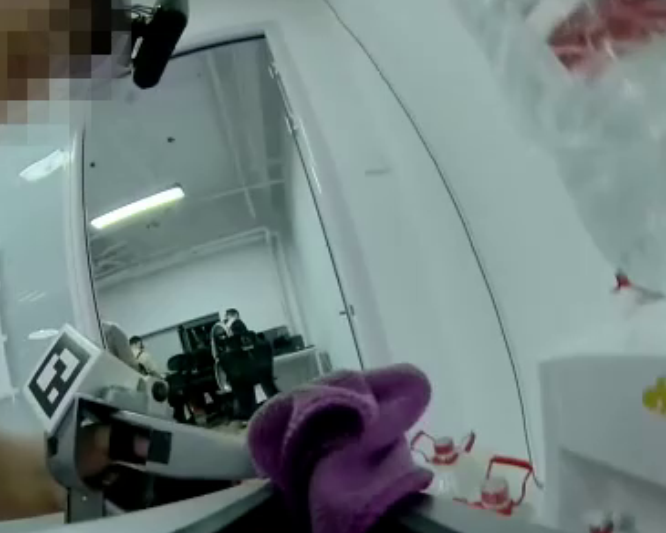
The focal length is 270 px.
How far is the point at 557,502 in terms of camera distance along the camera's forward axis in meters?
0.187

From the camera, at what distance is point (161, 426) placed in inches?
4.88

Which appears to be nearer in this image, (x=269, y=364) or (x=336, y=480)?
(x=336, y=480)

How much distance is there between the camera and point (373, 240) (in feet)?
3.020

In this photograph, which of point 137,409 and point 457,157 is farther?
point 457,157

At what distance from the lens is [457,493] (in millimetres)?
509

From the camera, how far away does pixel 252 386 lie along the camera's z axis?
2.215 meters

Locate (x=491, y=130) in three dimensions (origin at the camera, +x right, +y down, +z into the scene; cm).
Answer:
(33.1, -30.3, 54.5)

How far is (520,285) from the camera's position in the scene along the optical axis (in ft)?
1.757

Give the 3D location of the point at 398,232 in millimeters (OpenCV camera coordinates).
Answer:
(218, -116, 930)

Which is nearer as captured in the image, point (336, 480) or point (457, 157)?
point (336, 480)

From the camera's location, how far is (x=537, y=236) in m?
0.484

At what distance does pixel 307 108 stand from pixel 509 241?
2.783ft

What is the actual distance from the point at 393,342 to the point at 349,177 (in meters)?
0.573

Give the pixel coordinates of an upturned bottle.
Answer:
(650, 104)

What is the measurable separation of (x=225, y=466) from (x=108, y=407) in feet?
0.280

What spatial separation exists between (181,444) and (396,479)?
0.125 metres

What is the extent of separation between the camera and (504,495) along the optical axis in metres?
0.373
